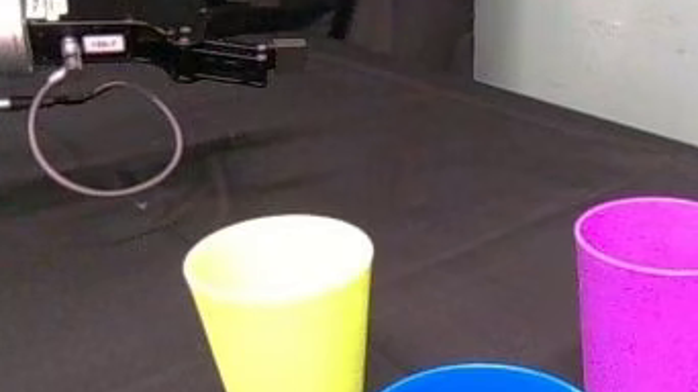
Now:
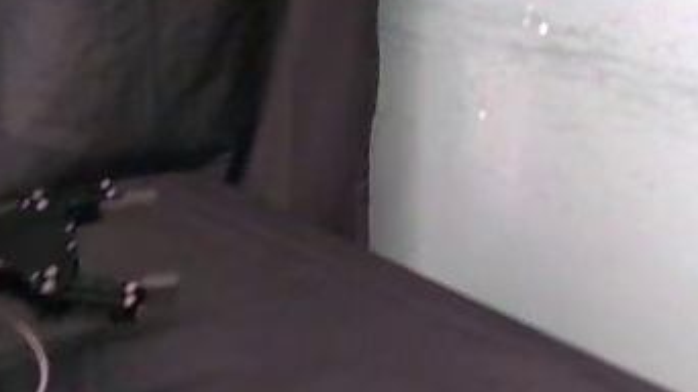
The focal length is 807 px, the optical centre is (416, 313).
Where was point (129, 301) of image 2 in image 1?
[261, 58]
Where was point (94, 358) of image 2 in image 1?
[219, 160]
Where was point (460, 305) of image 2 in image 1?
[576, 118]
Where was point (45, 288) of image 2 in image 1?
[181, 43]
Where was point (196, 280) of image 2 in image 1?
[310, 105]
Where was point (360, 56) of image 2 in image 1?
out of view
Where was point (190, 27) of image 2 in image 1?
out of view
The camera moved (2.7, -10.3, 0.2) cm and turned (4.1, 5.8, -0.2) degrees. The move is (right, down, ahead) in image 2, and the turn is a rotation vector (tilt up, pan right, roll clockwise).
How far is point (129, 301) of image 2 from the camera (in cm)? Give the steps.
Match in image 1: (261, 58)
Lens distortion: small
Corrected for the turn = (261, 58) rotated by (-4.1, -5.8, 0.2) degrees = (179, 114)
Shift in y = 114 - 301 = -187 px
Pixels from centre = 114 - 313 = -199 px
Depth = (focal length * move down - pixels from centre * move ahead) / shift = (807 * (-10.3) - (-199) * 0.2) / (-187) = (-8312.1 - (-39.8)) / (-187) = -8272.3 / (-187) = 44.2 cm
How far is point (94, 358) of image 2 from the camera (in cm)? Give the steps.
Match in image 1: (219, 160)
Lens distortion: small
Corrected for the turn = (219, 160) rotated by (-4.1, -5.8, 0.2) degrees = (133, 215)
Shift in y = 215 - 358 = -143 px
Pixels from centre = 215 - 313 = -98 px
Depth = (focal length * move down - pixels from centre * move ahead) / shift = (807 * (-10.3) - (-98) * 0.2) / (-143) = (-8312.1 - (-19.6)) / (-143) = -8292.5 / (-143) = 58.0 cm
